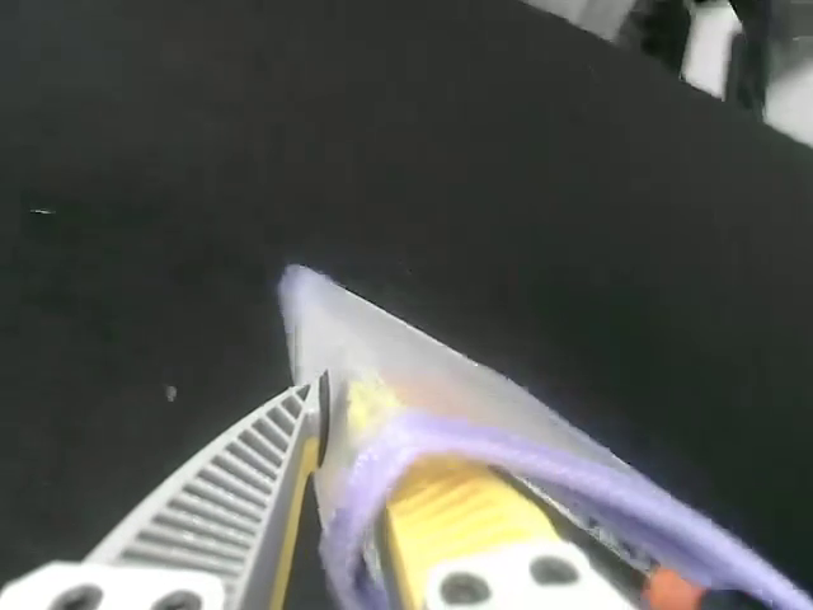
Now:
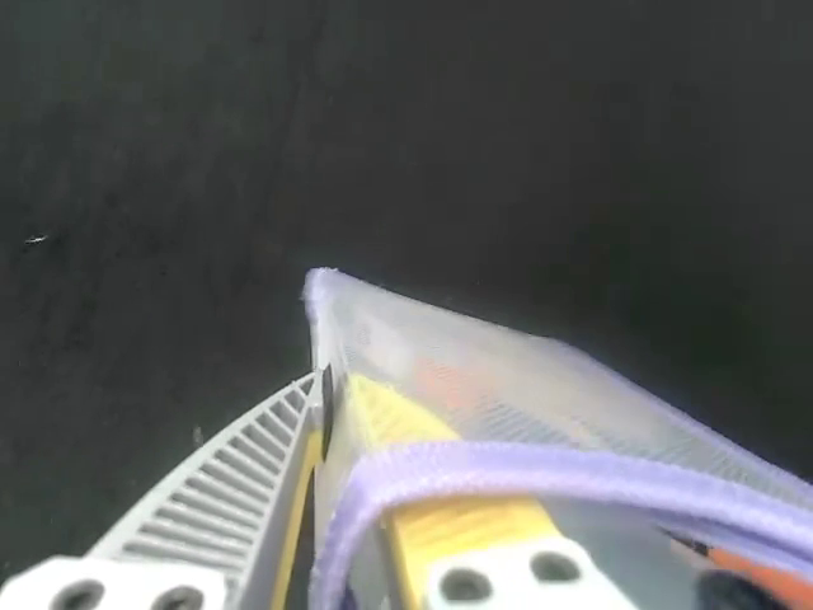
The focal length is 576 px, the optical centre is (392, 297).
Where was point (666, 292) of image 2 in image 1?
[563, 306]
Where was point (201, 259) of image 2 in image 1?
[190, 253]
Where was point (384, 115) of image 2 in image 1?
[347, 155]
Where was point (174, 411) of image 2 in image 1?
[153, 377]
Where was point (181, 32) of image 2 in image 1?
[192, 80]
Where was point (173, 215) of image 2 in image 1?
[171, 216]
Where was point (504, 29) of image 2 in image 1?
[441, 103]
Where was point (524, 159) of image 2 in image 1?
[454, 197]
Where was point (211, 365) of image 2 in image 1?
[190, 340]
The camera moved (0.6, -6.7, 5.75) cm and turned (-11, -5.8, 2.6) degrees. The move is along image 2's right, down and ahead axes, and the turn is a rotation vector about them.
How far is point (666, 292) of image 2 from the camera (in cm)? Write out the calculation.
In image 1: (563, 306)
Lens distortion: small
Corrected for the turn = (563, 306) rotated by (11, 5.8, -2.6) degrees = (630, 183)
Disparity in y = 183 - 292 = -109 px
Pixels from centre = 183 - 297 = -114 px
Depth = (focal length × move down - pixels from centre × move ahead) / disparity = (576 × (-6.7) - (-114) × 5.75) / (-109) = (-3859.2 - (-655.5)) / (-109) = -3203.7 / (-109) = 29.4 cm
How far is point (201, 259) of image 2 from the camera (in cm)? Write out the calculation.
In image 1: (190, 253)
Lens distortion: small
Corrected for the turn = (190, 253) rotated by (11, 5.8, -2.6) degrees = (244, 150)
Disparity in y = 150 - 259 = -109 px
Pixels from centre = 150 - 297 = -147 px
Depth = (focal length × move down - pixels from centre × move ahead) / disparity = (576 × (-6.7) - (-147) × 5.75) / (-109) = (-3859.2 - (-845.25)) / (-109) = -3013.95 / (-109) = 27.7 cm
